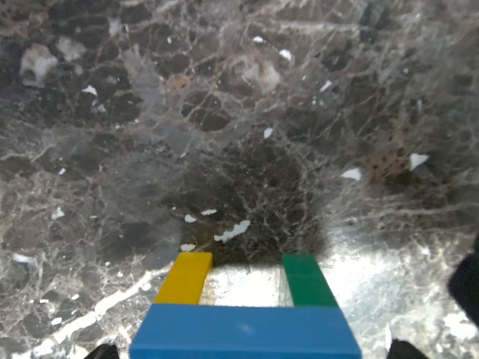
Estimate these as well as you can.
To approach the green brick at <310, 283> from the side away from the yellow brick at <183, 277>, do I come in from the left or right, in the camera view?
right
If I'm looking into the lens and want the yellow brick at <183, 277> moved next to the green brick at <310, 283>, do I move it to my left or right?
left
